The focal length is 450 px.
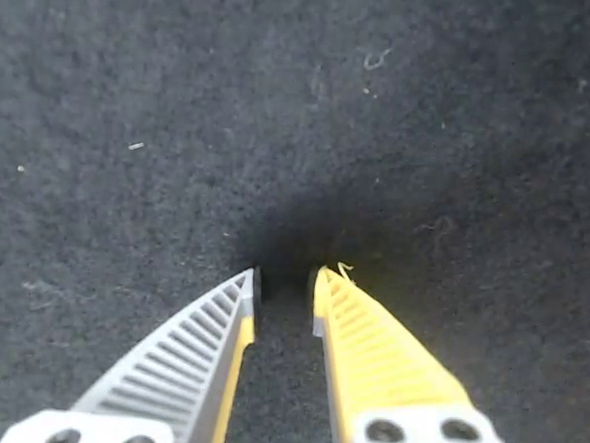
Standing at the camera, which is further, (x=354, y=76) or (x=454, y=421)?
(x=354, y=76)

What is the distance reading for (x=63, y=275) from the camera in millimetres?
118

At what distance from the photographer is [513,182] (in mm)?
109

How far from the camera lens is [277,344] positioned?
5.17 inches

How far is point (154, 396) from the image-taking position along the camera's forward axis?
80 millimetres

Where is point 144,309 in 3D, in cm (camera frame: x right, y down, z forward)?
(-4.2, 2.4, 12.4)

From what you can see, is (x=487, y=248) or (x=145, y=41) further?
(x=487, y=248)

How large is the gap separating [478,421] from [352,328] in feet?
0.10

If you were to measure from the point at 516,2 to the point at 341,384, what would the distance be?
0.08m

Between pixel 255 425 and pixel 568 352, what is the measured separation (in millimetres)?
98

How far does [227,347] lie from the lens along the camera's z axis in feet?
0.31

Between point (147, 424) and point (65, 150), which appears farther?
point (65, 150)

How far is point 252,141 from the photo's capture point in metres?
0.10

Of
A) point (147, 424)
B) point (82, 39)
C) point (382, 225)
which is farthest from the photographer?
point (382, 225)

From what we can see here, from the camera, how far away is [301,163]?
0.346 feet

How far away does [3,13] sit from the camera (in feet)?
0.29

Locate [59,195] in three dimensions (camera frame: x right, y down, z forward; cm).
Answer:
(-5.7, -0.6, 10.8)

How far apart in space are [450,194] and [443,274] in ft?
0.08

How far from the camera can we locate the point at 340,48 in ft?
0.31

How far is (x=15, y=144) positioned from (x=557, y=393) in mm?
167

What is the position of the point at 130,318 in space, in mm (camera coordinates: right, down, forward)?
(-46, 27, 125)

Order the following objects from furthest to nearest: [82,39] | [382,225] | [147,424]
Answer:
[382,225] > [82,39] > [147,424]

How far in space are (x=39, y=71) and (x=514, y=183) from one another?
11.0 centimetres
